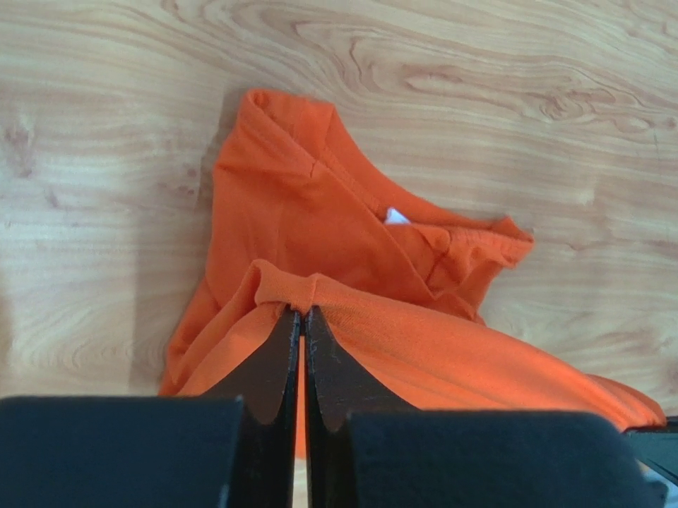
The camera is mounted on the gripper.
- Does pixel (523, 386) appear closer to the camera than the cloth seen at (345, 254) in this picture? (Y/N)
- Y
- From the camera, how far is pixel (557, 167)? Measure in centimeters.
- About 39.1 cm from the camera.
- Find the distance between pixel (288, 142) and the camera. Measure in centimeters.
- 27.1 cm from the camera.
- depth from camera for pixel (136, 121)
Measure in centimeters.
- Estimated at 25.1 cm.
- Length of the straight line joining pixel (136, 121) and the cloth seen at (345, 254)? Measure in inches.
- Roughly 6.0 in.
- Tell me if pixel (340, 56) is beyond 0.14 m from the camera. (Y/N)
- Y
